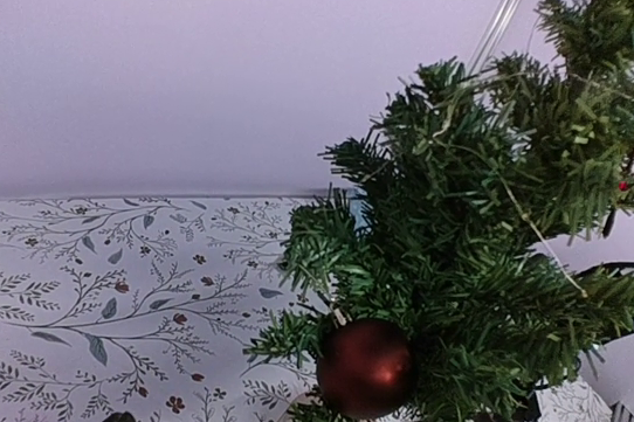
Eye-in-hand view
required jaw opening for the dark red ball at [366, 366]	4.3 centimeters
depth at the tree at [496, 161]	13.9 centimeters
